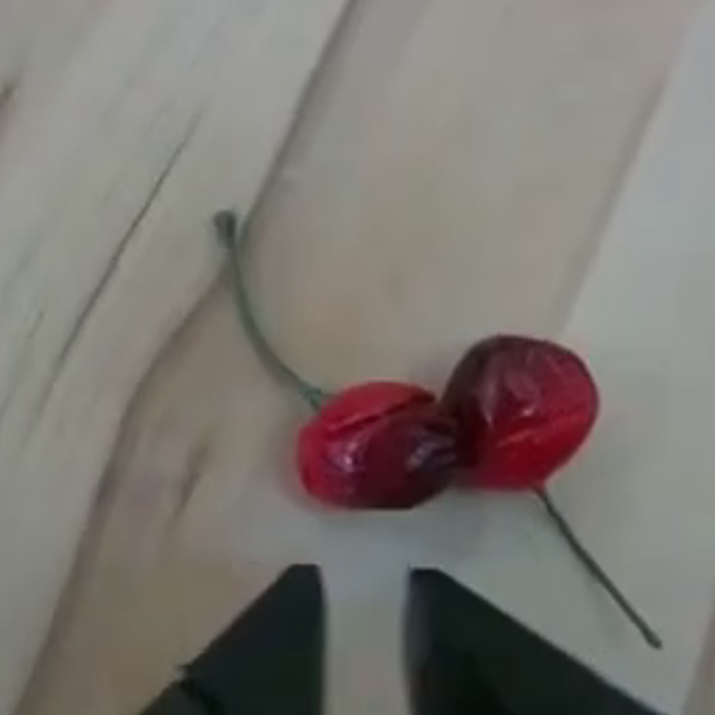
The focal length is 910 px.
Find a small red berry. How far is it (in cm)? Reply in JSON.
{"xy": [378, 437], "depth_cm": 12.2}
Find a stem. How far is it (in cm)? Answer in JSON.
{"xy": [540, 492], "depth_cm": 14.3}
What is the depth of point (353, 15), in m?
0.147
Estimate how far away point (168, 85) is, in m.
0.139
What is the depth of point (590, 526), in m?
0.147
